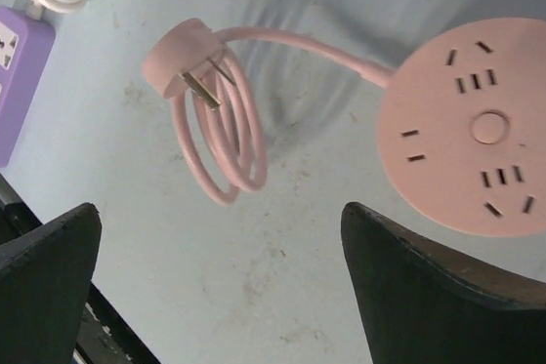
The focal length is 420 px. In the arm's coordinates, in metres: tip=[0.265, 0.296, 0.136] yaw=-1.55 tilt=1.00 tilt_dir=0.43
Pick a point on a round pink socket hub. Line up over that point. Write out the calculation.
Round pink socket hub: at (501, 126)
Where the gripper would land: (334, 187)
Error right in the image ~ 0.086 m
Error up in the image ~ 0.032 m
Image right, in the arm's axes = (cos(yaw), sin(yaw)) = (cos(-1.55), sin(-1.55)) = (0.021, -1.000)
Image up, in the arm's axes = (-sin(yaw), cos(yaw)) = (1.000, 0.021)
Move = error right * image right + error up * image up = 0.086 * (0.021, -1.000) + 0.032 * (1.000, 0.021) = (0.034, -0.085) m
New position = tip + move = (0.265, 0.296) + (0.034, -0.085) = (0.299, 0.211) m
Length of the move = sqrt(0.034**2 + (-0.085)**2) = 0.092 m
Lined up before the move (within 0.02 m)? 0.092 >= 0.02, so no
